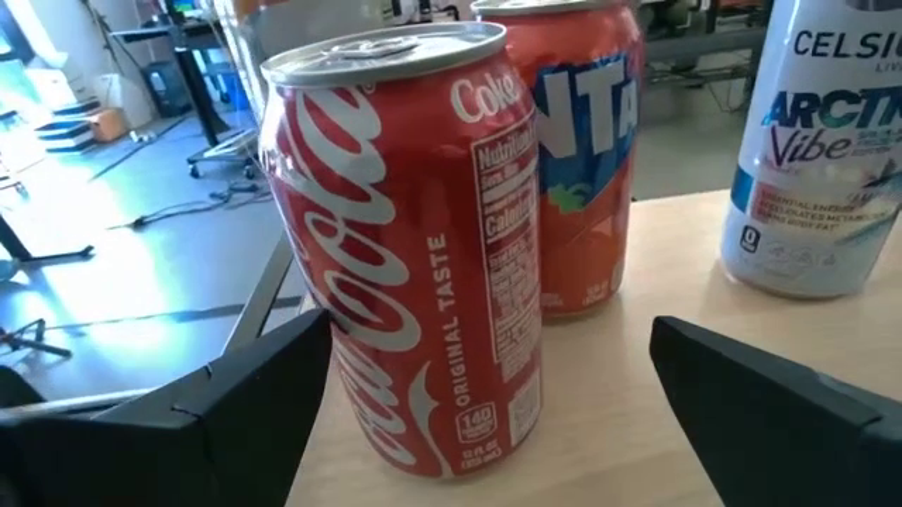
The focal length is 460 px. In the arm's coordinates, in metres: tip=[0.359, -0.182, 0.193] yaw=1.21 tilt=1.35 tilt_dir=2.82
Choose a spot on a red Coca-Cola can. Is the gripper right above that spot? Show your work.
Red Coca-Cola can: at (409, 241)
Where the gripper would land: (503, 333)
Gap right in the image ~ -0.016 m
Gap up in the image ~ -0.004 m
Image right, in the arm's axes = (cos(yaw), sin(yaw)) = (cos(1.21), sin(1.21)) = (0.353, 0.936)
Image up, in the arm's axes = (-sin(yaw), cos(yaw)) = (-0.936, 0.353)
Move = gap right * image right + gap up * image up = -0.016 * (0.353, 0.936) + (-0.004) * (-0.936, 0.353) = (-0.002, -0.016) m
New position = tip + move = (0.359, -0.182) + (-0.002, -0.016) = (0.357, -0.198) m
Distance to move = sqrt((-0.002)**2 + (-0.016)**2) = 0.016 m
Lined up (within 0.02 m)? 0.016 < 0.02, so yes
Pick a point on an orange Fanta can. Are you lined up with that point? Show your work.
Orange Fanta can: at (578, 155)
Where the gripper would land: (503, 333)
Gap right in the image ~ 0.032 m
Gap up in the image ~ 0.066 m
Image right, in the arm's axes = (cos(yaw), sin(yaw)) = (cos(1.21), sin(1.21)) = (0.353, 0.936)
Image up, in the arm's axes = (-sin(yaw), cos(yaw)) = (-0.936, 0.353)
Move = gap right * image right + gap up * image up = 0.032 * (0.353, 0.936) + 0.066 * (-0.936, 0.353) = (-0.050, 0.053) m
New position = tip + move = (0.359, -0.182) + (-0.050, 0.053) = (0.309, -0.129) m
Distance to move = sqrt((-0.050)**2 + 0.053**2) = 0.073 m
Lined up (within 0.02 m)? 0.073 >= 0.02, so no
